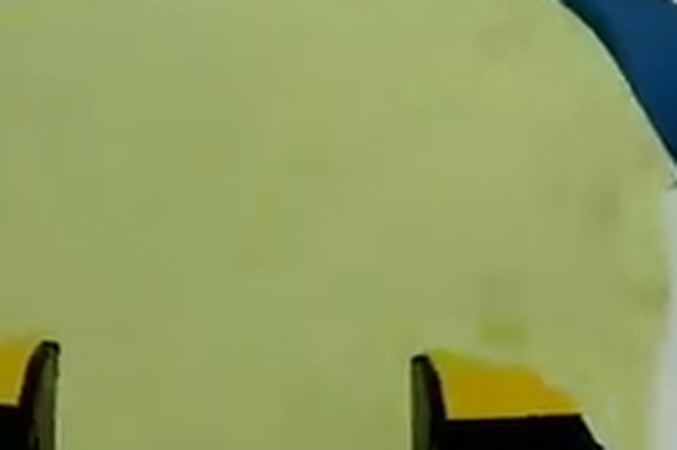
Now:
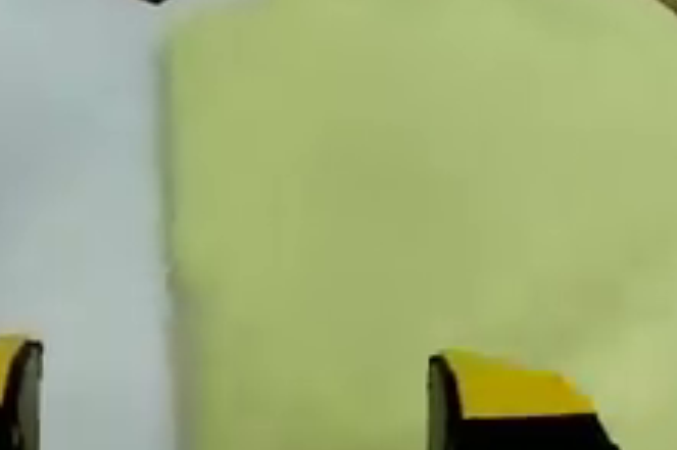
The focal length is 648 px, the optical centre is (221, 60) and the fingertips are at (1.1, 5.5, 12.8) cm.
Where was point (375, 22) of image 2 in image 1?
[97, 5]
